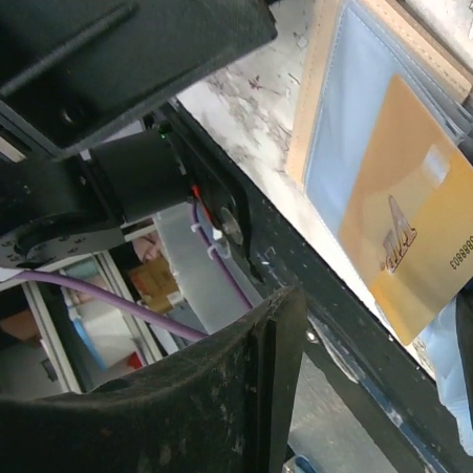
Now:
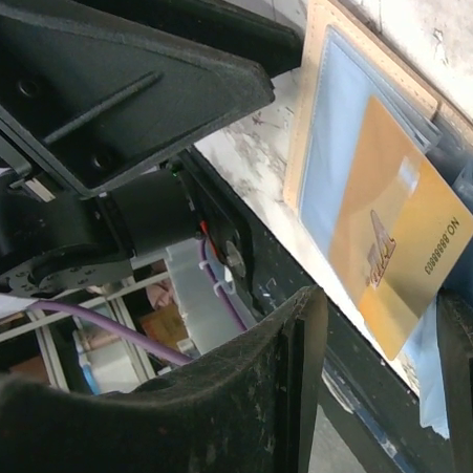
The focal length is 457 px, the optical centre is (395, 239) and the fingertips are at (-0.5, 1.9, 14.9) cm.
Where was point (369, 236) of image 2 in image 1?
[386, 221]
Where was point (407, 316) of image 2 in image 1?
[426, 306]
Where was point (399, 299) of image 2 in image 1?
[417, 289]
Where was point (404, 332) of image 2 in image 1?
[421, 321]
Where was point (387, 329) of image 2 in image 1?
[401, 315]
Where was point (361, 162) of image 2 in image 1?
[379, 144]
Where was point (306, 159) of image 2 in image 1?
[314, 136]
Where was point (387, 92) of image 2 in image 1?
[413, 71]
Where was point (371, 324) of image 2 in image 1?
[383, 306]
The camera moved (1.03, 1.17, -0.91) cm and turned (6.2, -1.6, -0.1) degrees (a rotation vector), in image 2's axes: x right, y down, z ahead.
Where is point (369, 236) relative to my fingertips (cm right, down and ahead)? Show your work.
In image 1: (386, 221)
Lens distortion: small
Without the rotation = (386, 221) rotated by (-6.2, 1.6, 0.1) degrees = (399, 271)
Parallax in y = 271 - 236 = 35 px
Pixels from centre = 271 - 239 = 32 px
Depth = (focal length * move down - pixels from centre * move ahead) / parallax = (457 * 1.17 - 32 * (-0.91)) / 35 = (534.69 - (-29.12)) / 35 = 563.81 / 35 = 16.1 cm
Right of the camera = (x - centre x) * depth / focal length = (369 - 395) * 16.1 / 457 = -0.9 cm
Down from the camera = (y - centre y) * depth / focal length = (236 - 239) * 16.1 / 457 = -0.1 cm
From the fingertips = (right, down, depth) - fingertips = (-0.9, -0.1, 16.1) - (-0.5, 1.9, 14.9) = (-0.4, -2.0, 1.2) cm
Between the fingers? no
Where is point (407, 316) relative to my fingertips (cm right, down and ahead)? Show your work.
In image 1: (426, 306)
Lens distortion: small
Without the rotation = (426, 306) rotated by (-6.2, 1.6, 0.1) degrees = (440, 358)
Parallax in y = 358 - 316 = 42 px
Pixels from centre = 358 - 239 = 119 px
Depth = (focal length * move down - pixels from centre * move ahead) / parallax = (457 * 1.17 - 119 * (-0.91)) / 42 = (534.69 - (-108.29)) / 42 = 642.98 / 42 = 15.3 cm
Right of the camera = (x - centre x) * depth / focal length = (407 - 395) * 15.3 / 457 = 0.4 cm
Down from the camera = (y - centre y) * depth / focal length = (316 - 239) * 15.3 / 457 = 2.6 cm
From the fingertips = (right, down, depth) - fingertips = (0.4, 2.6, 15.3) - (-0.5, 1.9, 14.9) = (0.9, 0.7, 0.4) cm
Between the fingers? yes
